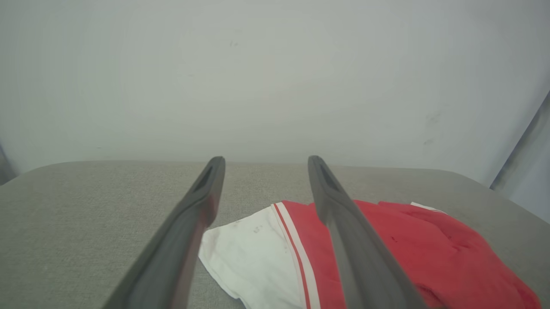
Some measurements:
Compute the norm of the vector from the spot at pixel 337,60 to the spot at pixel 445,289. In centimeters, please.
Answer:
I get 56.3 cm.
Estimate the camera's range to the spot at pixel 72,188. In centimeters, please.
Answer:
32.4 cm from the camera.
Which is nearer to us in this shot, the spot at pixel 438,234 or the spot at pixel 337,60?
Answer:
That's the spot at pixel 438,234.
